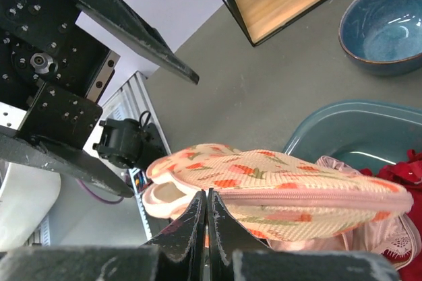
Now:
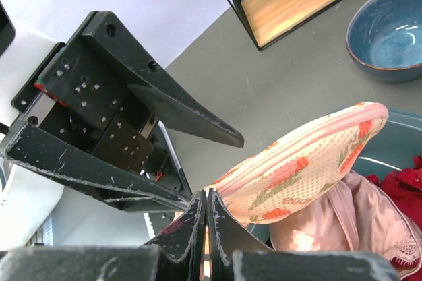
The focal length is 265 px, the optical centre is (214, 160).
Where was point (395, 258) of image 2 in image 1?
[387, 250]
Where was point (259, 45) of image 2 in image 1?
[253, 41]
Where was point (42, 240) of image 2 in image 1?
[39, 241]
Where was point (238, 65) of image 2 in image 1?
[232, 61]
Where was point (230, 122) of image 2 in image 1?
[225, 119]
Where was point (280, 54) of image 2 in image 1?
[274, 50]
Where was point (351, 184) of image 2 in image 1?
hidden
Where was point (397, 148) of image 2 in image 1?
[390, 142]
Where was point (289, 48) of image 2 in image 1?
[283, 44]
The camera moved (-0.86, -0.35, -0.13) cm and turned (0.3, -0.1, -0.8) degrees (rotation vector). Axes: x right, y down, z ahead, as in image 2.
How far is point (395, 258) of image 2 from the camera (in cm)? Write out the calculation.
Match in image 1: (387, 250)
Lens distortion: small
Corrected for the turn = (387, 250) rotated by (-0.3, 0.1, 0.8) degrees = (387, 254)
Parallax in x = 387 - 395 = -8 px, too small to triangulate
Estimated depth: about 24.7 cm
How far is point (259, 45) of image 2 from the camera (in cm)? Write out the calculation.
Match in image 1: (253, 41)
Lens distortion: small
Corrected for the turn = (253, 41) rotated by (-0.3, 0.1, 0.8) degrees = (255, 43)
Parallax in x = 255 - 259 = -4 px, too small to triangulate
Estimated depth: about 54.5 cm
